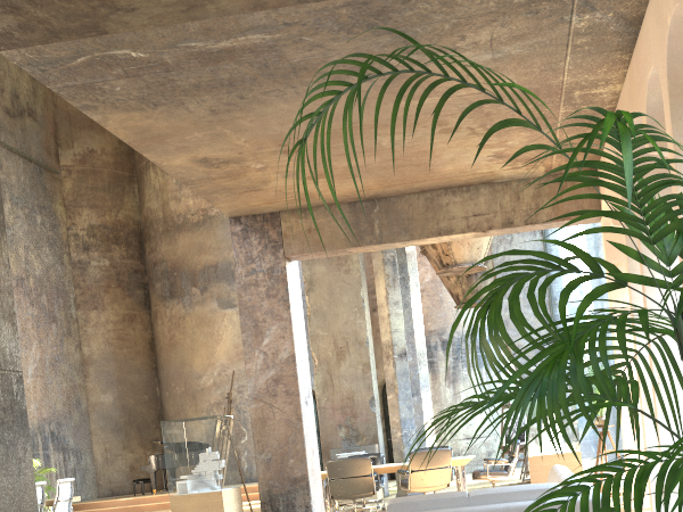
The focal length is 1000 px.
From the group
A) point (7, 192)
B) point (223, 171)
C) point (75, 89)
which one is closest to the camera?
point (75, 89)

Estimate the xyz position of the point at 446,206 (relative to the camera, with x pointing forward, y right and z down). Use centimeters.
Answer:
(1169, 120, -55)

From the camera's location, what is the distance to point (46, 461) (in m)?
23.6

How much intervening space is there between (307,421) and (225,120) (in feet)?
14.4

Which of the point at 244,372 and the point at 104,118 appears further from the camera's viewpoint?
the point at 244,372

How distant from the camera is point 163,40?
7.08 m

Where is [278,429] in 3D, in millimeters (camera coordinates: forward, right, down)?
(11617, -747, 2005)

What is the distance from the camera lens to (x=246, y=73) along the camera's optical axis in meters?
7.77

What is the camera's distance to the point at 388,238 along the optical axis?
463 inches

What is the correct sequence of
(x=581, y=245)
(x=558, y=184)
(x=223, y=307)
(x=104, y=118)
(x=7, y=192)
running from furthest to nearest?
(x=581, y=245) > (x=223, y=307) > (x=7, y=192) > (x=558, y=184) > (x=104, y=118)

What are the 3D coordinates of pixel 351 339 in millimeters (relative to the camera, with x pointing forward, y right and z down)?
(18686, 175, 1538)

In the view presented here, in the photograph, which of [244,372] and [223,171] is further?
[244,372]

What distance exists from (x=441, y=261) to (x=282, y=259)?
479 cm

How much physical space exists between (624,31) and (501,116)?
1.85 meters

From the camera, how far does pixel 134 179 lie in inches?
1134

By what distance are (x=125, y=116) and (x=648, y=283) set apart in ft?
23.0

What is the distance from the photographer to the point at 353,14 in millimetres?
6927

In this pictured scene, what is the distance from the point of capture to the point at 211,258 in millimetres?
26216

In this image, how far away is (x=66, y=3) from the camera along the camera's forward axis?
5069 mm

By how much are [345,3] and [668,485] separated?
554 centimetres

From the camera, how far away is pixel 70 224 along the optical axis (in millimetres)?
27304

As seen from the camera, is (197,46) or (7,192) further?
(7,192)

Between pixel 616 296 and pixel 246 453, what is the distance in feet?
51.6
